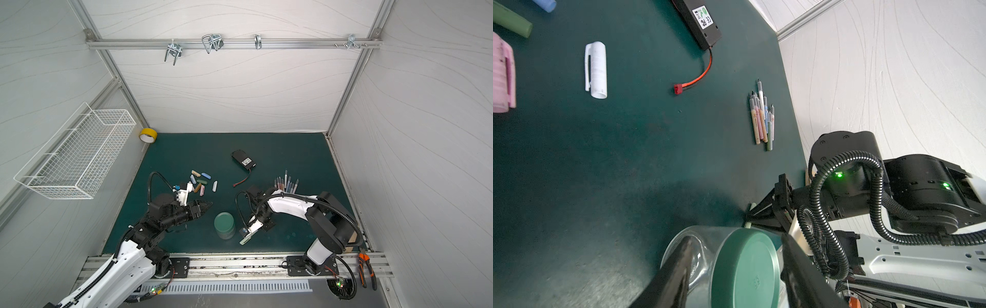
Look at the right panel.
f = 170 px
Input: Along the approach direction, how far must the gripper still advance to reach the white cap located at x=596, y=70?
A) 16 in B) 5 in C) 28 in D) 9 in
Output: B)
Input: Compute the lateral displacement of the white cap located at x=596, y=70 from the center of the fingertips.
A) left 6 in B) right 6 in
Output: A)
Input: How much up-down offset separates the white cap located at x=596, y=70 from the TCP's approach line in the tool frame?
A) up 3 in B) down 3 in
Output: A)
